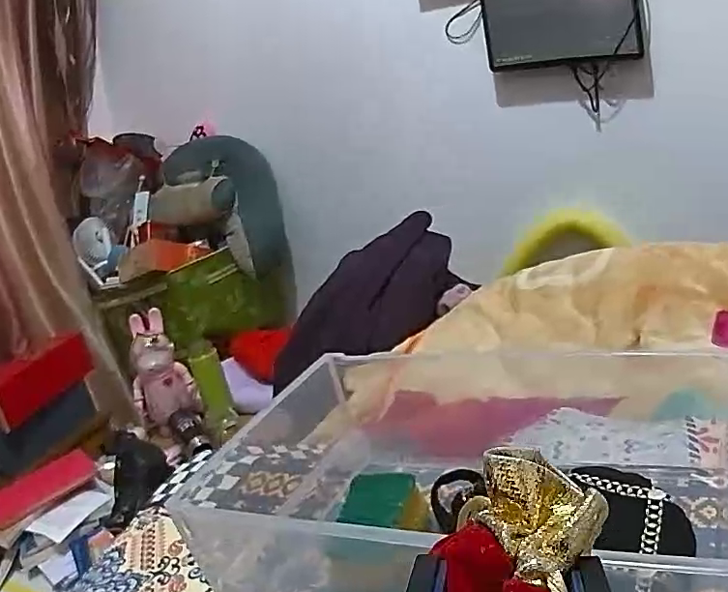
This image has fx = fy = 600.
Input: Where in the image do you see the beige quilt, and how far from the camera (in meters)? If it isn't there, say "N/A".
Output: [706, 310], 0.7 meters
